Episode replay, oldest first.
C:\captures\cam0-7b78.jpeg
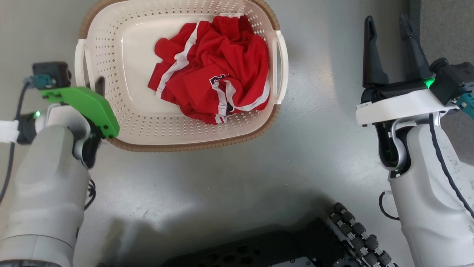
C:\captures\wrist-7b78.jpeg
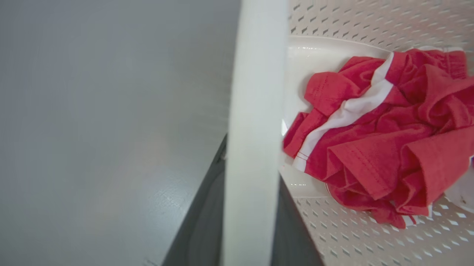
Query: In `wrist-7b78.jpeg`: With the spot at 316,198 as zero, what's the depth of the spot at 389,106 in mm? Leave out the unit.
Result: -43
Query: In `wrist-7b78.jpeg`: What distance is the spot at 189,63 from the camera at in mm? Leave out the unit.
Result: 184
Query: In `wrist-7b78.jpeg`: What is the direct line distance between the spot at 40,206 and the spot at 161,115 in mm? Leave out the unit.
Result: 163
